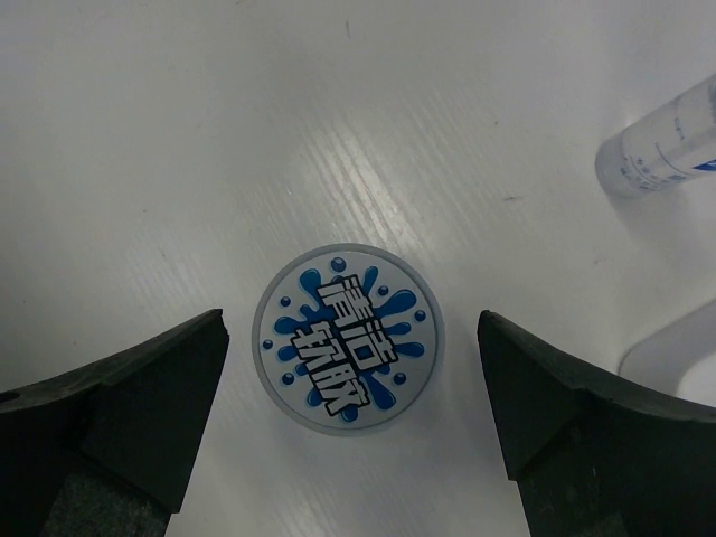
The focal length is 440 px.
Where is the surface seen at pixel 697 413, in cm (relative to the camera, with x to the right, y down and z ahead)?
(5.2, 2.3, 6.8)

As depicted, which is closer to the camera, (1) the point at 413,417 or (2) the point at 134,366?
(2) the point at 134,366

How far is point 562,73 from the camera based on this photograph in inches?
8.63

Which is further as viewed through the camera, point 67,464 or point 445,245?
point 445,245

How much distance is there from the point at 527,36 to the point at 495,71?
0.02 m

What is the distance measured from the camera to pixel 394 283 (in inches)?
5.91

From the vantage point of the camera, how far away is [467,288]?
0.713 feet

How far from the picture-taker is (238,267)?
0.22 m

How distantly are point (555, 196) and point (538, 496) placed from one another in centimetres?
15.8

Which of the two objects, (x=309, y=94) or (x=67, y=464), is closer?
(x=67, y=464)

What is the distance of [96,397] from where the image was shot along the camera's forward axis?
0.08 m

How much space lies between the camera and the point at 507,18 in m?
0.22

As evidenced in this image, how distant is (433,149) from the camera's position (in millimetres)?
220

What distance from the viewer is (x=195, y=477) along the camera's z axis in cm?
21.8

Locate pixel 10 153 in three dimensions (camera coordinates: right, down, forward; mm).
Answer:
(-185, -58, 225)

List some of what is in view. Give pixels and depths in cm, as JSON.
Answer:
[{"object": "loose disc", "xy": [348, 338], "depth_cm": 15.0}]

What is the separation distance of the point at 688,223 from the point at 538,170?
7.9 cm
